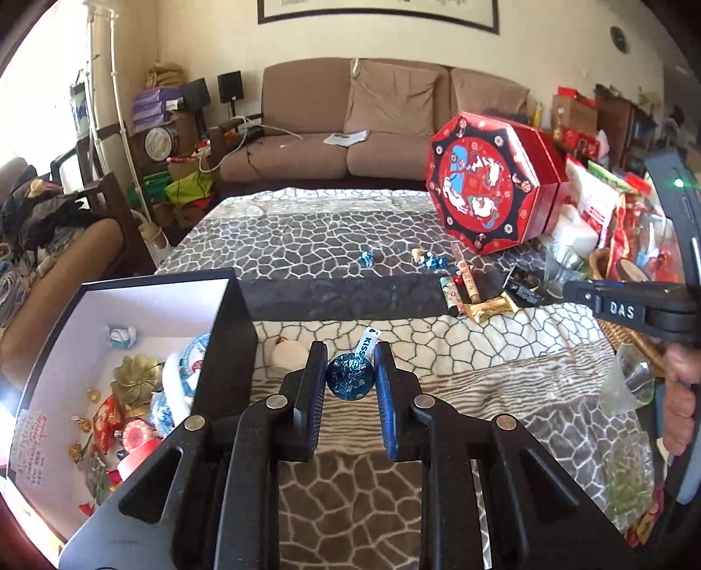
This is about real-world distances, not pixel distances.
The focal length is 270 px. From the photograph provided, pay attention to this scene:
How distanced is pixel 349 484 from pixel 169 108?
2.097 meters

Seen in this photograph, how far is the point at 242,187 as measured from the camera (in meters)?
1.166

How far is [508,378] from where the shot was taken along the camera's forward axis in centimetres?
27.2

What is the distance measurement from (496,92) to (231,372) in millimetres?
1908

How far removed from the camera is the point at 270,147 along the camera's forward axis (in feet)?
3.751

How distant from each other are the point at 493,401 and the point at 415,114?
1540 mm

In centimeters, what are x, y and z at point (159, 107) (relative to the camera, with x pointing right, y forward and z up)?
(-126.8, 118.9, 117.4)

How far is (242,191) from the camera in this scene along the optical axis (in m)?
1.180

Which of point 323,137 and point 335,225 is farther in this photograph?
point 323,137

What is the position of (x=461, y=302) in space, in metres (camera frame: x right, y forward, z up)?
(0.167, 0.377, -0.030)

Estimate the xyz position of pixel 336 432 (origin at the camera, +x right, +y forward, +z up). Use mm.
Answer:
(-13, 250, -155)

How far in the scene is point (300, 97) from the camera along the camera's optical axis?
4.419ft

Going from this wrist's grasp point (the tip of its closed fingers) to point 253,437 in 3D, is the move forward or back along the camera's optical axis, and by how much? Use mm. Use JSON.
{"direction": "back", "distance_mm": 70}

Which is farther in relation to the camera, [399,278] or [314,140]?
[314,140]

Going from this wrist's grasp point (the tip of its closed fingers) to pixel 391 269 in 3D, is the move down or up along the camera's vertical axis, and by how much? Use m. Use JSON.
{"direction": "up", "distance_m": 0.056}

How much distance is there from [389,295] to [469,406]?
20.3cm

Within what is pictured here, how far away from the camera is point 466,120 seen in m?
0.380

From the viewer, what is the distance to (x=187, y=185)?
121.5 cm

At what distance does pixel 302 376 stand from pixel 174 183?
61.92 inches

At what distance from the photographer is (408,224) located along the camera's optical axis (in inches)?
22.32

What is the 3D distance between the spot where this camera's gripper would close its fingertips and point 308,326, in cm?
23.9

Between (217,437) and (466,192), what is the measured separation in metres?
0.514

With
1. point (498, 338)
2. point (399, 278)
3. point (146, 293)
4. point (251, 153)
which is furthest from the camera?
point (251, 153)

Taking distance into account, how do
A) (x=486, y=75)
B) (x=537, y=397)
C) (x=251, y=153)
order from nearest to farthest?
(x=537, y=397), (x=251, y=153), (x=486, y=75)

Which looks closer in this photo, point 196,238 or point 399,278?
point 399,278

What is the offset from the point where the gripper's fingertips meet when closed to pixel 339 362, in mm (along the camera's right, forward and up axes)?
(-3, -26, 3)

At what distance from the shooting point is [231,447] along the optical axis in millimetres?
63
